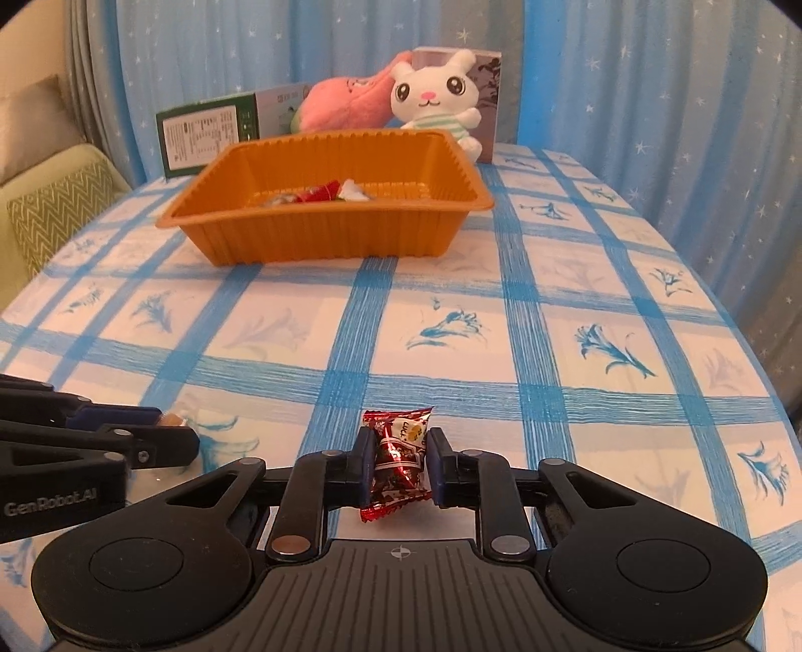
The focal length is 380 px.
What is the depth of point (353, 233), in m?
0.29
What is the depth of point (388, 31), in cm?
60.8
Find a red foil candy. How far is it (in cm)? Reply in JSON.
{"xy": [400, 462], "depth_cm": 13.2}
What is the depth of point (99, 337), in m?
0.24
